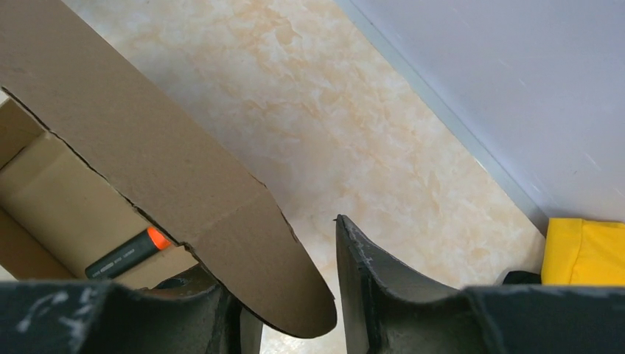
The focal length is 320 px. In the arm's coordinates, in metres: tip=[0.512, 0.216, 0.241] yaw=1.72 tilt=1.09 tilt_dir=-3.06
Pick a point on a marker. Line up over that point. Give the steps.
Marker: at (150, 241)
Going straight down, the gripper lands at: (282, 237)
Gap right in the image: about -0.136 m
Gap up in the image: about -0.006 m
Image right, in the arm's axes = (cos(yaw), sin(yaw)) = (cos(1.72), sin(1.72)) = (-0.149, 0.989)
Image up, in the arm's axes = (-sin(yaw), cos(yaw)) = (-0.989, -0.149)
Move = gap right * image right + gap up * image up = -0.136 * (-0.149, 0.989) + (-0.006) * (-0.989, -0.149) = (0.026, -0.134) m
New position = tip + move = (0.512, 0.216) + (0.026, -0.134) = (0.538, 0.082) m
Length of the move = sqrt(0.026^2 + (-0.134)^2) = 0.136 m
Lined up before the move (within 0.02 m)? 0.136 >= 0.02, so no
